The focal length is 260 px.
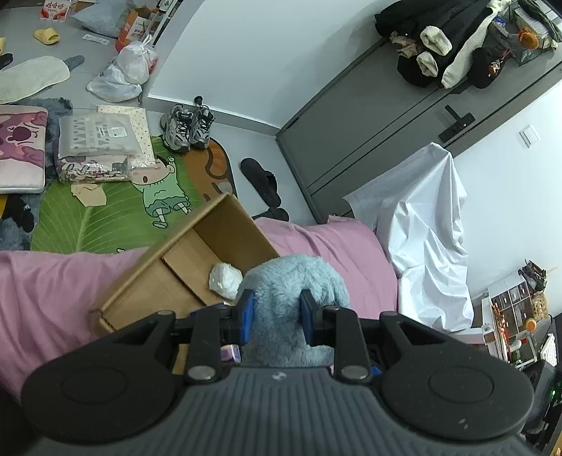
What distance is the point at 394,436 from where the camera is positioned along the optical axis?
37 millimetres

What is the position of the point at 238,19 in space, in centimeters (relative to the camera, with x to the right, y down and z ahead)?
(-15.7, -85.1, 76.0)

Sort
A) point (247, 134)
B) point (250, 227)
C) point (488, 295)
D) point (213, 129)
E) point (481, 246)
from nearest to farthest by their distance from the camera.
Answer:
point (250, 227), point (488, 295), point (481, 246), point (213, 129), point (247, 134)

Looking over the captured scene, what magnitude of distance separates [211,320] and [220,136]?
1.290m

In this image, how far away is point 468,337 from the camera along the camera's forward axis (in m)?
0.613

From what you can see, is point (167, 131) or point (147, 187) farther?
point (167, 131)

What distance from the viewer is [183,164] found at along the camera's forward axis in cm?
98.6

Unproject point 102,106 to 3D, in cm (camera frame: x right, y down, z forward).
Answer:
(-71.4, -52.1, 79.0)

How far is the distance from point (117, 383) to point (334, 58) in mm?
1487

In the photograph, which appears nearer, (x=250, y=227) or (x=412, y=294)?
(x=250, y=227)

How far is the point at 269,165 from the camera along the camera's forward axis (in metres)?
1.410

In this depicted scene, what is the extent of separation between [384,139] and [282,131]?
671 mm

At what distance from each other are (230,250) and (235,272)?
0.029m

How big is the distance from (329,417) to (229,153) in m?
1.283

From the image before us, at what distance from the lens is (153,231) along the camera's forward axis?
76.6cm

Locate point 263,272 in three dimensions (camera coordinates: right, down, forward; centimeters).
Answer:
(-0.9, 2.2, 15.1)

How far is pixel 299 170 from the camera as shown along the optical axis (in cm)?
151.9

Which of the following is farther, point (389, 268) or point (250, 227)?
point (389, 268)

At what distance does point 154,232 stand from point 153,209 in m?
0.088

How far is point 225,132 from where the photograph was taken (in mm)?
1280

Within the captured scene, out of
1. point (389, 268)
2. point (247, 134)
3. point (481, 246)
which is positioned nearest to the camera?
point (389, 268)

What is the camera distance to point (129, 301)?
24.2 cm

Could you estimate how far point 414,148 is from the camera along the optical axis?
1.059m
